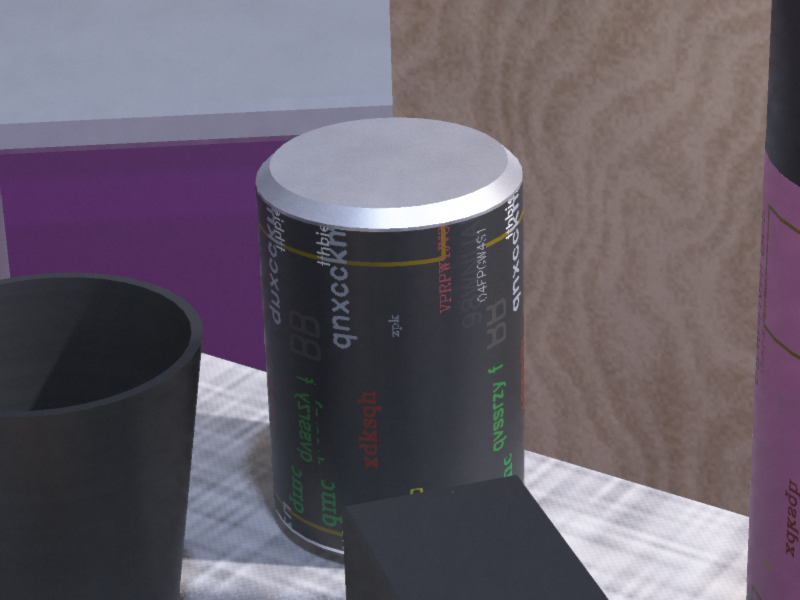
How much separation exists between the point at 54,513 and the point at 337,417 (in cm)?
9.2

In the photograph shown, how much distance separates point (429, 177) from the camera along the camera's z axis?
640mm

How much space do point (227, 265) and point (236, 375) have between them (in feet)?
5.476

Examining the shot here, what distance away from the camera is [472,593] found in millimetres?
526

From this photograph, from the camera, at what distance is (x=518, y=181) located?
645 mm

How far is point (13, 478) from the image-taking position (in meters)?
0.584

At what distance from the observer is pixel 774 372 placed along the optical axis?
539 mm

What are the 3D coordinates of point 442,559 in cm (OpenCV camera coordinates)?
(1.0, 5.9, 53.9)

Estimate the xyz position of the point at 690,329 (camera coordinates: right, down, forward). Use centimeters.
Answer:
(10.9, 1.1, 88.1)

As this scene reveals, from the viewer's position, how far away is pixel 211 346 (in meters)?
2.272

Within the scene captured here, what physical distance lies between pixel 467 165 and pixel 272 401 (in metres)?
0.089

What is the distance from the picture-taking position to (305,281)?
0.635 m

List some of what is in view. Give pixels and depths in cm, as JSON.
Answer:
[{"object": "can", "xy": [390, 315], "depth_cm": 63.1}]

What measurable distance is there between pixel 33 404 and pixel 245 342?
1.624 meters

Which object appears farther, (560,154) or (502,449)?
(560,154)

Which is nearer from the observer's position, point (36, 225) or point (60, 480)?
point (60, 480)

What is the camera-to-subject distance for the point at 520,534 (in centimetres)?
54.8

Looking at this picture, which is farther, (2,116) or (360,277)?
(2,116)
